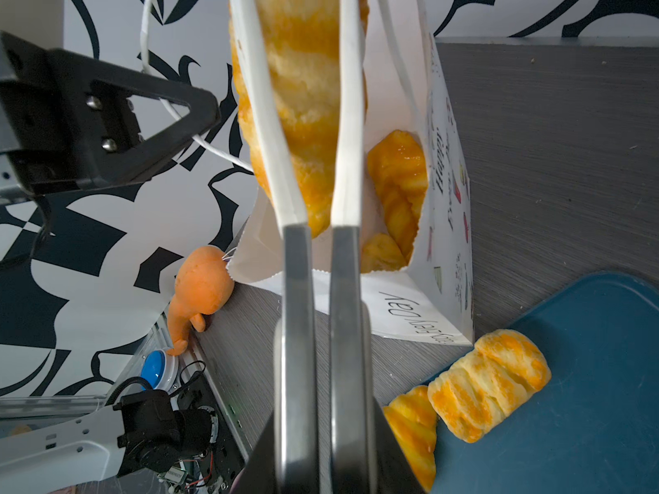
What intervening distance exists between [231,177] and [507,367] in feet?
1.971

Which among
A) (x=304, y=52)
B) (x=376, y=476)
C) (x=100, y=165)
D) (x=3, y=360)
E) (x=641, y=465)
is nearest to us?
(x=376, y=476)

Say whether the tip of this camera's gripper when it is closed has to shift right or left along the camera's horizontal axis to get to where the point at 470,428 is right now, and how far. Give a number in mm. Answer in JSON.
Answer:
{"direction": "right", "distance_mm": 135}

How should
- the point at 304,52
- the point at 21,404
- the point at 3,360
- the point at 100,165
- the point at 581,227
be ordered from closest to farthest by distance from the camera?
1. the point at 304,52
2. the point at 100,165
3. the point at 581,227
4. the point at 3,360
5. the point at 21,404

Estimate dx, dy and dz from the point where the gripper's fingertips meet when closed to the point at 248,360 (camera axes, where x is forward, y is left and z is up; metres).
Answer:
(0.384, 0.140, -0.133)

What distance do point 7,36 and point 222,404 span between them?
49.1 centimetres

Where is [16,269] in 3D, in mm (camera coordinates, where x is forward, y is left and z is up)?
(457, 526, -34)

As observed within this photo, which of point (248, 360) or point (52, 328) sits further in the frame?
point (52, 328)

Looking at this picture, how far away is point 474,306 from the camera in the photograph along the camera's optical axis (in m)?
0.328

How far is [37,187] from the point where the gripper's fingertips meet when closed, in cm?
18.2

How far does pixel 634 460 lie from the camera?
0.224m

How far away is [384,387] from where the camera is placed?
348 millimetres

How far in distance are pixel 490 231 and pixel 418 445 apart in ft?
0.799

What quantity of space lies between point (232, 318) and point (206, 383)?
4.61 inches

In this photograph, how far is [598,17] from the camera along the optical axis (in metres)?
0.362

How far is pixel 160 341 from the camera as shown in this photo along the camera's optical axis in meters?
0.625

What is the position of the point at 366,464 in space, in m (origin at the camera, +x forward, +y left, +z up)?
(0.061, -0.008, -0.046)

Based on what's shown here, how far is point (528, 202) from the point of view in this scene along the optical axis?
0.339 metres

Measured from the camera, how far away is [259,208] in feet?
0.613

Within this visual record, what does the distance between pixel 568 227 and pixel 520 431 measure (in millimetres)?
207

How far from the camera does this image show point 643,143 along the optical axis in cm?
30.3

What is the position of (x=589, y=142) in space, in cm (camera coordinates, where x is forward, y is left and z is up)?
(32.9, -30.4, 11.4)

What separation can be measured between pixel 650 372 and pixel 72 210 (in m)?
0.775

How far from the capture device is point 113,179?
162 mm

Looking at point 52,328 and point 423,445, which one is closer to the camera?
point 423,445

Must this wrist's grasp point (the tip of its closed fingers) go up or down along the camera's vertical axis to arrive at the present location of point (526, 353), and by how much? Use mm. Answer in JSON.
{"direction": "down", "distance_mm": 39}

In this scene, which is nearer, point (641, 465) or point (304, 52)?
point (304, 52)
